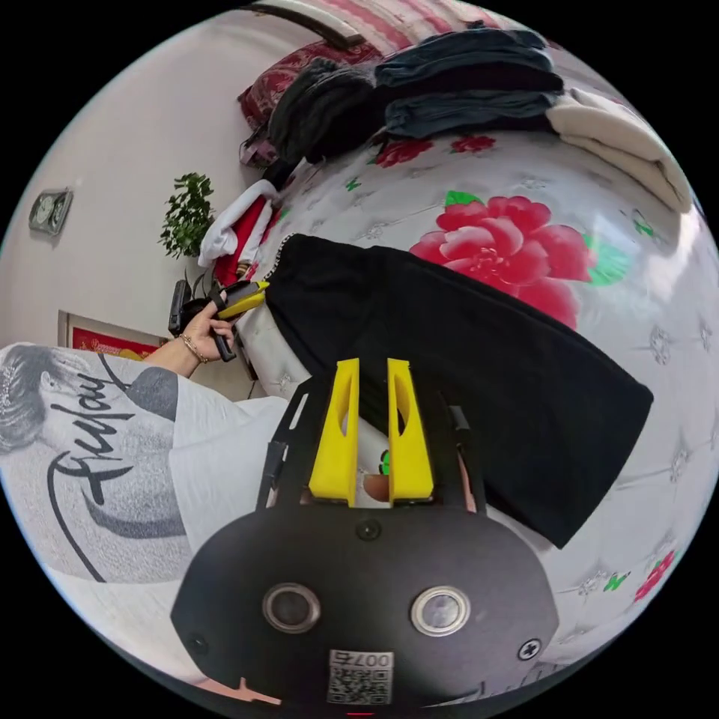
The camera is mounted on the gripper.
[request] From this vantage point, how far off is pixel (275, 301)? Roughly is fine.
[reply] 41 cm
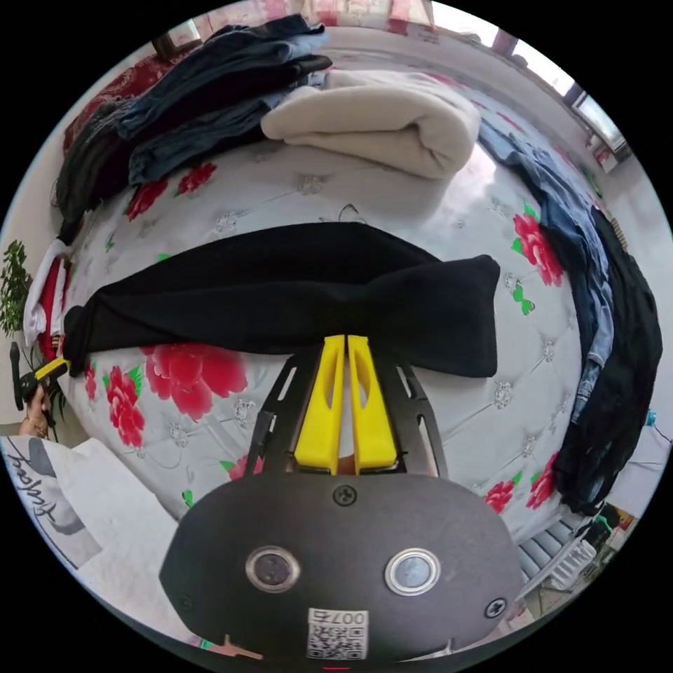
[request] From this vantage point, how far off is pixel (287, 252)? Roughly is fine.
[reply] 20 cm
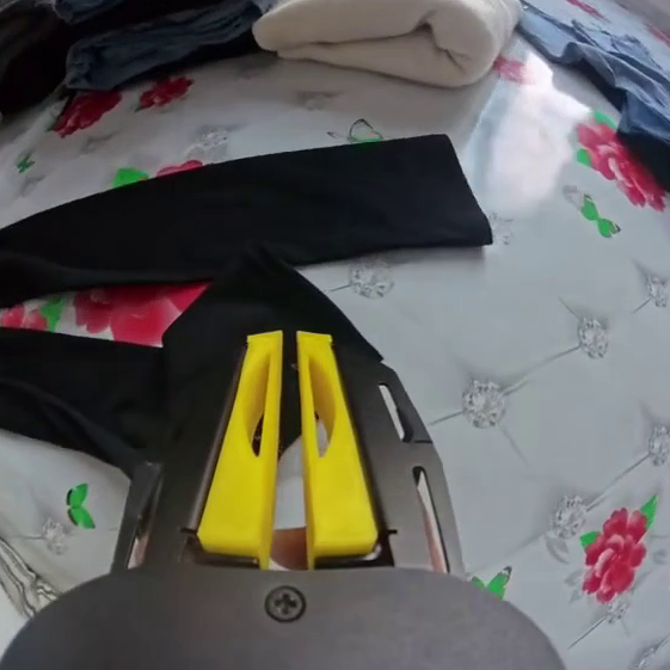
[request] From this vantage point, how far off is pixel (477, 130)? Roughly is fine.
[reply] 33 cm
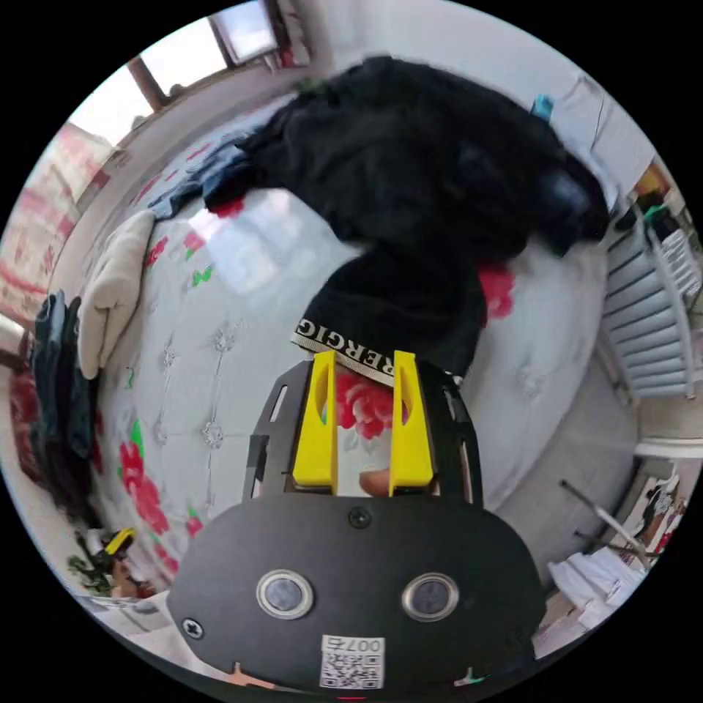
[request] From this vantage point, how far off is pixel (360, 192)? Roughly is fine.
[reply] 20 cm
